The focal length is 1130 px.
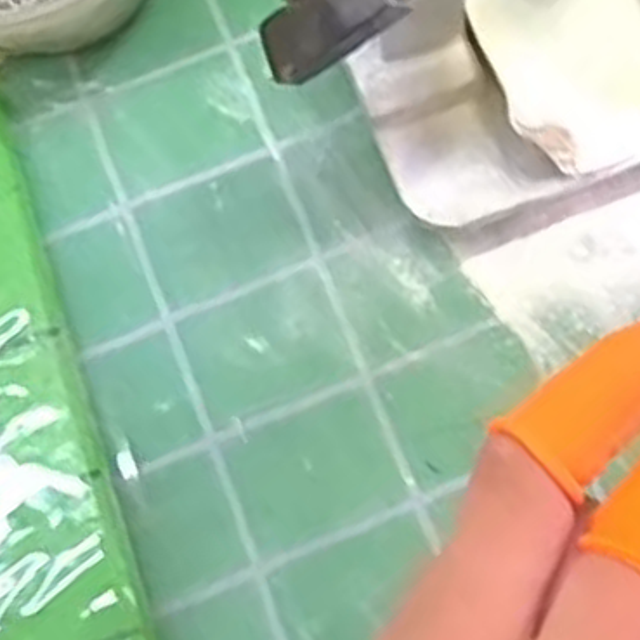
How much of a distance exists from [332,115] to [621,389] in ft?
0.525

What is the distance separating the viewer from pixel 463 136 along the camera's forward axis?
316 mm

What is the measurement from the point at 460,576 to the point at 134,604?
0.124 m

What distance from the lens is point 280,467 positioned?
1.055 feet

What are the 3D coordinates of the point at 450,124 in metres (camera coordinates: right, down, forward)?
(0.037, -0.056, 0.316)

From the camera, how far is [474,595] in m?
0.209

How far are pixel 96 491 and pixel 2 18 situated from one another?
139 millimetres

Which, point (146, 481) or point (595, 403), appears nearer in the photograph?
point (595, 403)

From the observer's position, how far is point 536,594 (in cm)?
20.8

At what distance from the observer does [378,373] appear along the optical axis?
325 millimetres

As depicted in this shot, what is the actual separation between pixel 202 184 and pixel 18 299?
0.204ft

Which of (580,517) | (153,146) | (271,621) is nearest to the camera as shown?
(580,517)

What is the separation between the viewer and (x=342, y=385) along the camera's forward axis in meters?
0.325

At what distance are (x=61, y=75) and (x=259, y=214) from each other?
3.09 inches

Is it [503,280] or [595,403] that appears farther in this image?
[503,280]

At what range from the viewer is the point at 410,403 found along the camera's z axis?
0.323m

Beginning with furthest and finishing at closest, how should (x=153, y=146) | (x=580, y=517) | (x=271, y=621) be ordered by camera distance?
(x=153, y=146) > (x=271, y=621) > (x=580, y=517)

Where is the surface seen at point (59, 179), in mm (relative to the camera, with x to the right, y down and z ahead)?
(-78, -43, 349)

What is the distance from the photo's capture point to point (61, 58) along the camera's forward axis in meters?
0.359

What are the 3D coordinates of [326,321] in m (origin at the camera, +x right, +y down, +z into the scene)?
(0.002, 0.000, 0.330)

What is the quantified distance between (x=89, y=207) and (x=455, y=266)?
11.1cm

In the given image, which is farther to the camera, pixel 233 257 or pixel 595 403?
pixel 233 257

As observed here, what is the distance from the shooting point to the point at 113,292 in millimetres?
336
